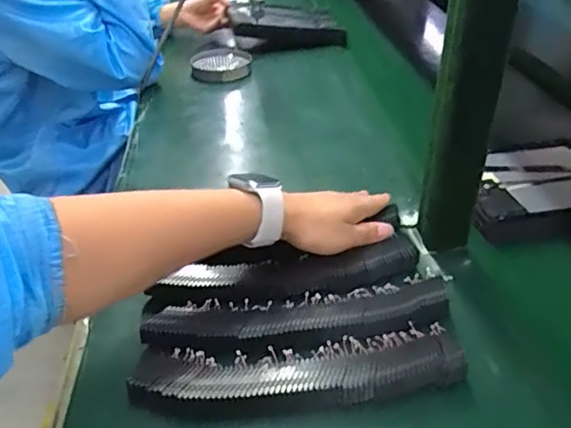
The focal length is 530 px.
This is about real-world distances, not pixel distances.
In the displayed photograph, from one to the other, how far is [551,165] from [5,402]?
138.0 centimetres

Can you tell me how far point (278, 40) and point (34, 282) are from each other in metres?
0.81

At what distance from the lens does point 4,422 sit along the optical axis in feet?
4.39

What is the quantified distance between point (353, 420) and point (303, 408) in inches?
1.53

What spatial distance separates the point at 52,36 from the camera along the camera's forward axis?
2.618 feet

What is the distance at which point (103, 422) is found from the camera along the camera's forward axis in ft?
1.32

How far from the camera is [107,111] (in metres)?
1.03

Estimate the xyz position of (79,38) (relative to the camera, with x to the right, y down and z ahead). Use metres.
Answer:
(-0.326, -0.277, 0.808)

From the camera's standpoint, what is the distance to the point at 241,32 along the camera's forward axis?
101.8 centimetres

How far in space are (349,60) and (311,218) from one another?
612mm

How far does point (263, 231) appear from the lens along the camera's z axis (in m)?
0.47

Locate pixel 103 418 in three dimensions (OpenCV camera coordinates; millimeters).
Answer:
(-142, 159, 405)

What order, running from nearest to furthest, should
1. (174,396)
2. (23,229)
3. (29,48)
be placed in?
1. (23,229)
2. (174,396)
3. (29,48)

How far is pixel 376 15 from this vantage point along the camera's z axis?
1534 millimetres

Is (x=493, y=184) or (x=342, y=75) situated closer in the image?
(x=493, y=184)

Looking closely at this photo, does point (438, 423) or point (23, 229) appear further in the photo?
point (438, 423)

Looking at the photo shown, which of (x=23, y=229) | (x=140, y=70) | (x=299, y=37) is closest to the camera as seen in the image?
(x=23, y=229)

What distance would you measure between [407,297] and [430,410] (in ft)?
0.35

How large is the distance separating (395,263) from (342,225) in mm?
66

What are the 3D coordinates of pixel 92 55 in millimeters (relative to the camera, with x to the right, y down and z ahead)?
(-321, -265, 852)

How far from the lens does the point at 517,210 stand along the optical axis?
597 millimetres

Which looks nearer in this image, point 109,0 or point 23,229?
point 23,229

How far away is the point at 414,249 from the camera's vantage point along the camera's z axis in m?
0.55
